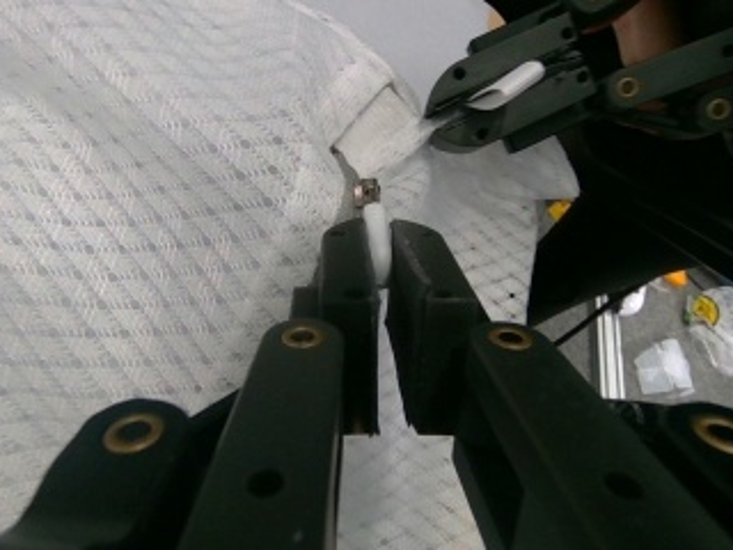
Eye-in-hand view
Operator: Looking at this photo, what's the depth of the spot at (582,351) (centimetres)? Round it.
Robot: 109 cm
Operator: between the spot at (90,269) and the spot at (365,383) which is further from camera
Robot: the spot at (90,269)
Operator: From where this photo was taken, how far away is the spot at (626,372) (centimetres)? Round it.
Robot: 113 cm
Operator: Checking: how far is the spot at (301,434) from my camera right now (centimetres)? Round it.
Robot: 6 cm
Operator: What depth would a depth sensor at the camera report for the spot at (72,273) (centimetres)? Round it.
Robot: 12 cm
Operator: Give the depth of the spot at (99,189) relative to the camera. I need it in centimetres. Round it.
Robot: 13 cm
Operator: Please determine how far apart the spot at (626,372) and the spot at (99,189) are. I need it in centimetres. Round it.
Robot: 122 cm
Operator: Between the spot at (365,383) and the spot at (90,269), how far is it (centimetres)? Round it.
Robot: 8 cm
